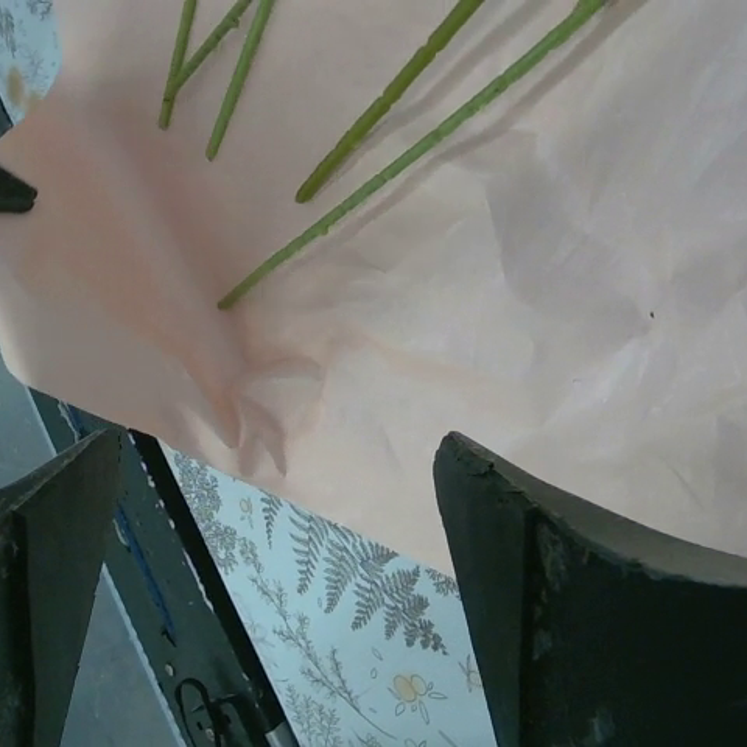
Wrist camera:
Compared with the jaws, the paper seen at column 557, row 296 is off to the right.
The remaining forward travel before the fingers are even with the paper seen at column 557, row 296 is 3 in.
